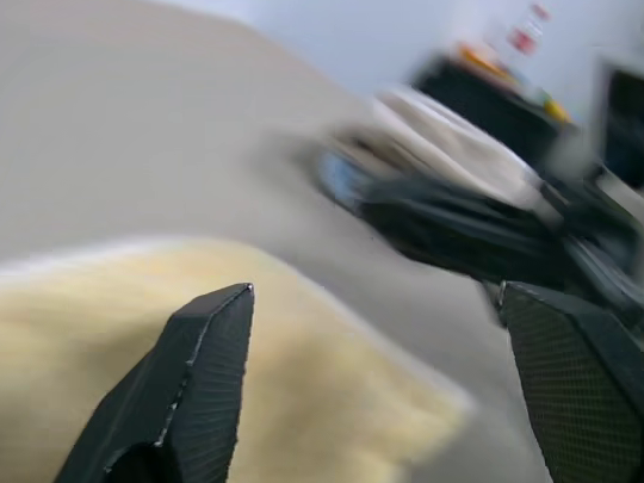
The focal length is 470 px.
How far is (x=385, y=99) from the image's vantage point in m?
0.457

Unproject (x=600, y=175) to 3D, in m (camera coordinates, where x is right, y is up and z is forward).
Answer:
(0.103, 0.024, 0.171)

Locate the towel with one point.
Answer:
(97, 376)

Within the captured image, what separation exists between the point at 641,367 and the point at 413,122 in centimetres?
40.8

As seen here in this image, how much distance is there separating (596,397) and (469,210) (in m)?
0.105

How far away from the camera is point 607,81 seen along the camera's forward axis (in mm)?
161

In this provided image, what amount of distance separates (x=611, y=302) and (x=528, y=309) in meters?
0.085

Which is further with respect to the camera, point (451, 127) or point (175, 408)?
point (451, 127)

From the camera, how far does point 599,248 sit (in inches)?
6.49

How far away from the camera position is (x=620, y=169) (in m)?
0.167

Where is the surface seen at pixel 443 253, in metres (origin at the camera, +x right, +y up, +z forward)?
(0.043, -0.004, 0.166)

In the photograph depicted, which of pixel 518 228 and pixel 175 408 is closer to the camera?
pixel 175 408

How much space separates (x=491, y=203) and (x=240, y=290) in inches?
4.29

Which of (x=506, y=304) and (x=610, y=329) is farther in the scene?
(x=506, y=304)

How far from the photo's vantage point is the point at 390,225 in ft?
0.538

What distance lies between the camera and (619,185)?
168mm

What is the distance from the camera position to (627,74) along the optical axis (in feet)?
0.505

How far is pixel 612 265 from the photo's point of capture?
0.164 meters
